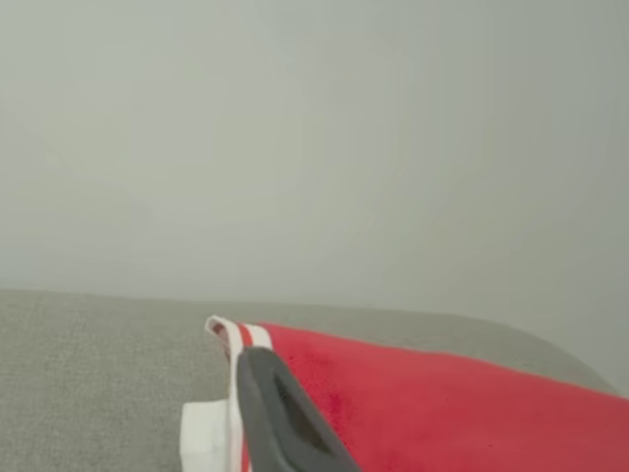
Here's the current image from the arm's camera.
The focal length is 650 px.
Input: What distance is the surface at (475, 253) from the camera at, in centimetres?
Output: About 50.0 centimetres
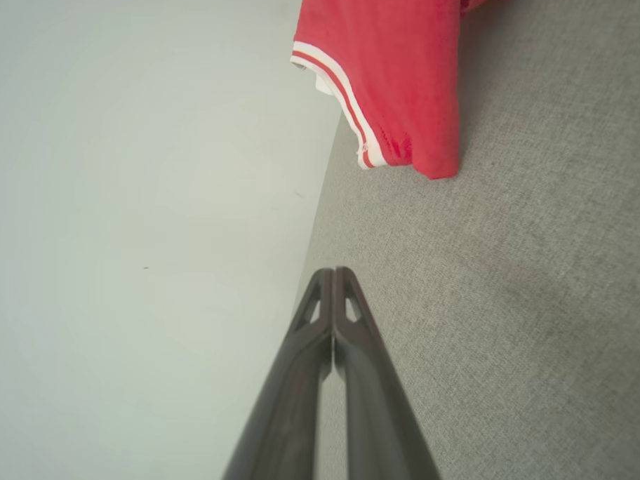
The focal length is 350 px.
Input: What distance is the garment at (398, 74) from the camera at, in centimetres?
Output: About 13.4 centimetres
